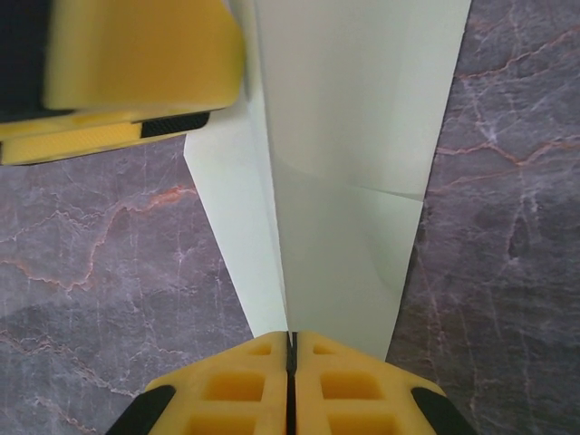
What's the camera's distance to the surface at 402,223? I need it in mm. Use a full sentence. In this image, the depth of the surface at 402,223 is roughly 96 mm.
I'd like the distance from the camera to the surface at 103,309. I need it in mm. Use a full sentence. The surface at 103,309 is at a depth of 161 mm.
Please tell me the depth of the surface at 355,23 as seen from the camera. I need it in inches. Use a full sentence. Relative to the camera, the surface at 355,23 sits at a depth of 4.1 in.
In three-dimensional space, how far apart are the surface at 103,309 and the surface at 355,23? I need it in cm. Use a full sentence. The distance from the surface at 103,309 to the surface at 355,23 is 15.6 cm.
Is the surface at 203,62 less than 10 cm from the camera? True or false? True.
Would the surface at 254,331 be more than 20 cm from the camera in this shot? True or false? False.
